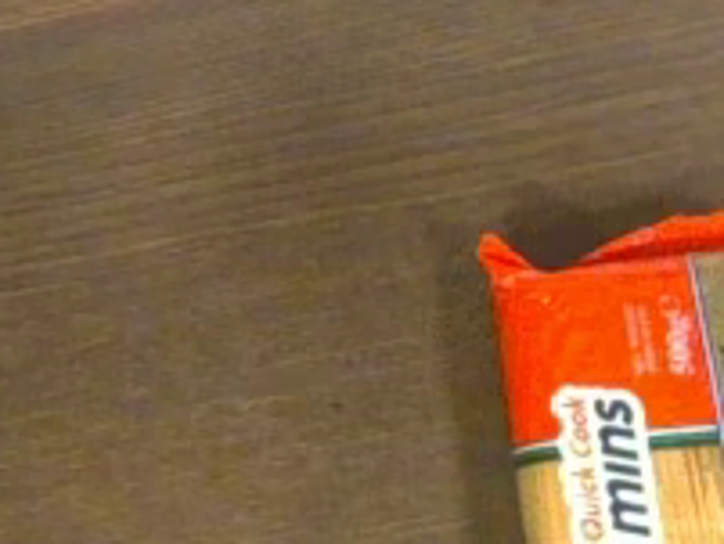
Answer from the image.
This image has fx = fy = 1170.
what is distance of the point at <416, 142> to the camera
It's roughly 16.2 inches from the lens.
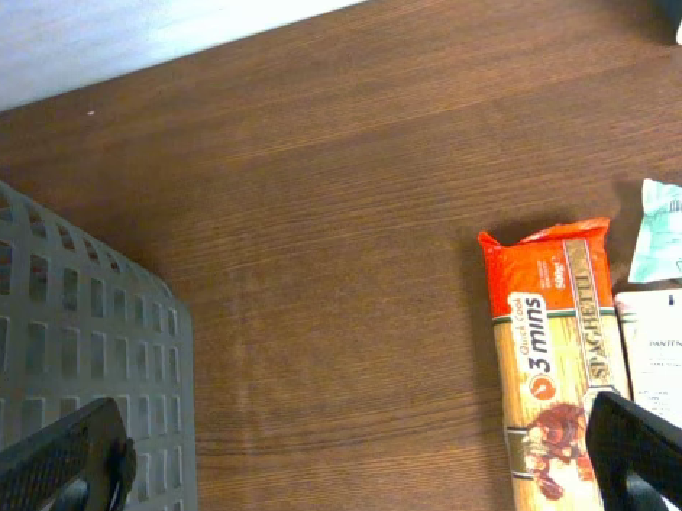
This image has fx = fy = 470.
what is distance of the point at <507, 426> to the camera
It's roughly 12.7 inches from the lens.
